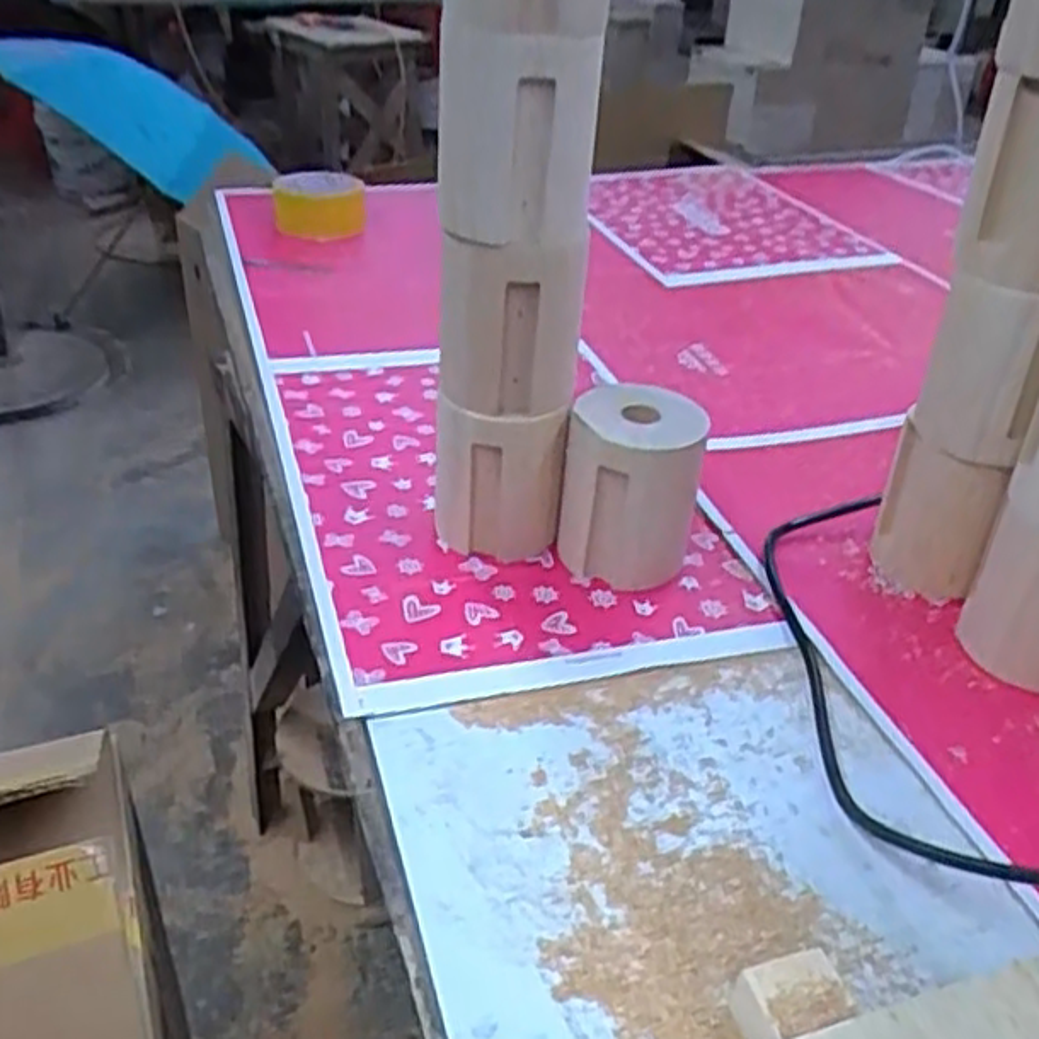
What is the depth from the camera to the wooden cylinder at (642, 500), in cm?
61.2
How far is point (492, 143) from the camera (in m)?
0.51
